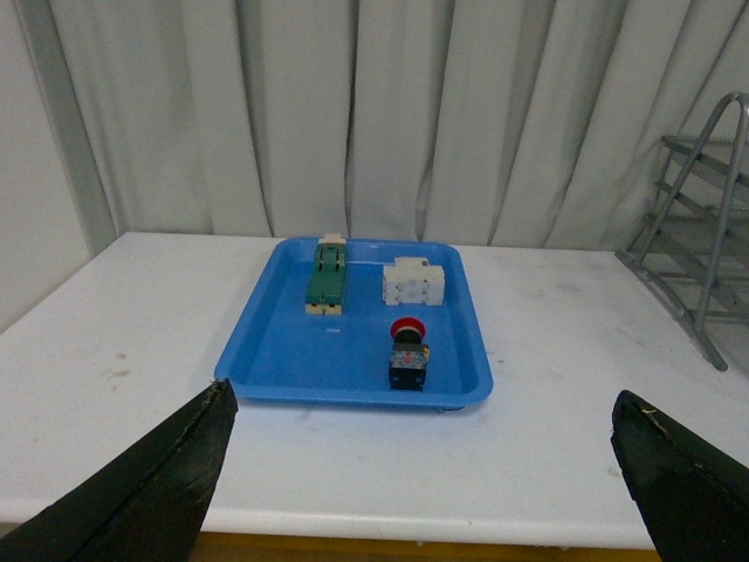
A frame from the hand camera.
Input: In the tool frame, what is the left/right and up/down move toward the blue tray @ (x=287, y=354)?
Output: Left 0.103 m, down 0.248 m.
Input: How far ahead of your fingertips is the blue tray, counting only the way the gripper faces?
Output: 0.329 m.
